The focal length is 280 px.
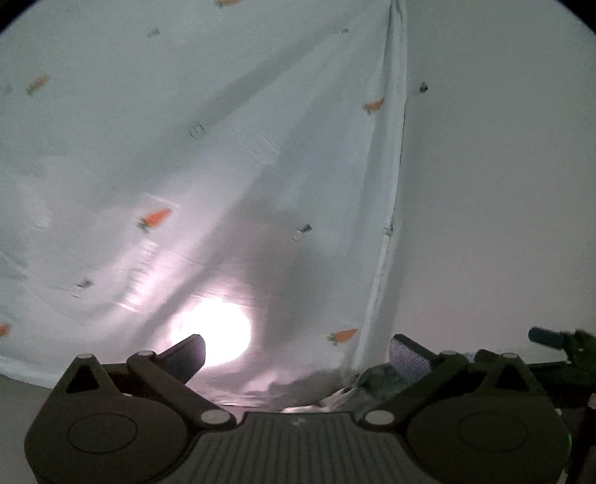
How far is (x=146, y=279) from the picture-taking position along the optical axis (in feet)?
1.515

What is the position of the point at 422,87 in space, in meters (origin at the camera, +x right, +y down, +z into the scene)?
(0.327, -0.456, 0.577)

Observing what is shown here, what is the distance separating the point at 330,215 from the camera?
1.934 ft

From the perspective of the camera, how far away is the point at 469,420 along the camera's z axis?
0.161 ft

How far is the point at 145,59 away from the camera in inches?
15.06

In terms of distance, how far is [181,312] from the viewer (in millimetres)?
499

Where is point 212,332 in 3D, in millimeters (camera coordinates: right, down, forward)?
(-174, 148, 529)

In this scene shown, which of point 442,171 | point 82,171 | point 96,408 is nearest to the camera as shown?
point 96,408

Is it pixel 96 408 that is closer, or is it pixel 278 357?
pixel 96 408

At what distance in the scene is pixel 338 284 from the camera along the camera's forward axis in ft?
2.038

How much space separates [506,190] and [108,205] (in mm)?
752

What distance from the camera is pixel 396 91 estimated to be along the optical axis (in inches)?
23.71

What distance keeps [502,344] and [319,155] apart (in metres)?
0.531

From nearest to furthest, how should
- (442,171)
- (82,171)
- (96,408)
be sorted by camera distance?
(96,408), (82,171), (442,171)

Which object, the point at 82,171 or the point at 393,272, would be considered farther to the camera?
the point at 393,272

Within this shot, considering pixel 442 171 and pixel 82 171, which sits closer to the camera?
pixel 82 171

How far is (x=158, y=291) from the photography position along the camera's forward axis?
1.553 feet

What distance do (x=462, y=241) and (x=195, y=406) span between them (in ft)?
1.899

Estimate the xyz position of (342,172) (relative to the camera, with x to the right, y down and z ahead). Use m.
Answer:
(0.096, -0.190, 0.585)

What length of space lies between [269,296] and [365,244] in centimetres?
25.3

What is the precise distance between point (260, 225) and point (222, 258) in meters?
0.099

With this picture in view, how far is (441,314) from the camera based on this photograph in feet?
1.744

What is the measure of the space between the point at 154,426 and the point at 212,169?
19.53 inches
